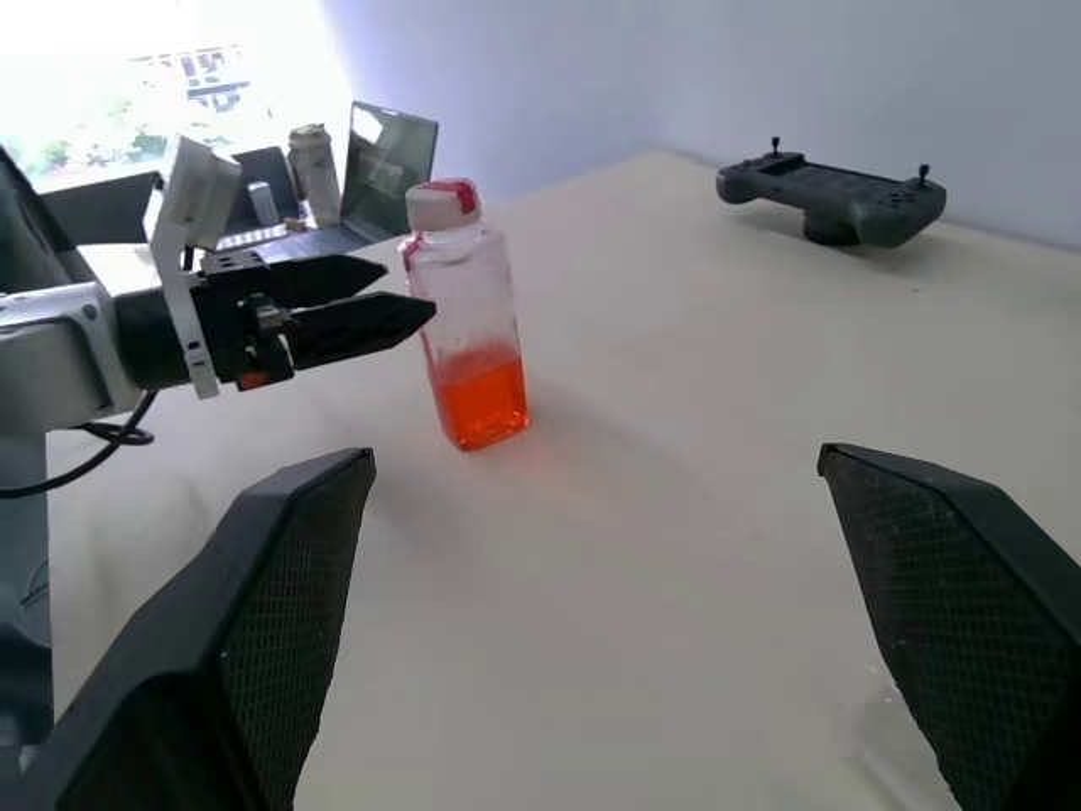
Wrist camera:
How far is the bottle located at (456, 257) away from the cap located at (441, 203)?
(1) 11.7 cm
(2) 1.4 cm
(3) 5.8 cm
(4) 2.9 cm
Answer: (4) 2.9 cm
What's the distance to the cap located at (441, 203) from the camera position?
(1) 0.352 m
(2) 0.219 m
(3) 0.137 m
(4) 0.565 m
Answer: (1) 0.352 m
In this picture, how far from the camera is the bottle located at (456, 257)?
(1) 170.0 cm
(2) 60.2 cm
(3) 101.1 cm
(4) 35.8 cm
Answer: (4) 35.8 cm
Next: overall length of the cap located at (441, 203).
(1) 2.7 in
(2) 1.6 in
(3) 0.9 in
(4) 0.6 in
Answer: (2) 1.6 in
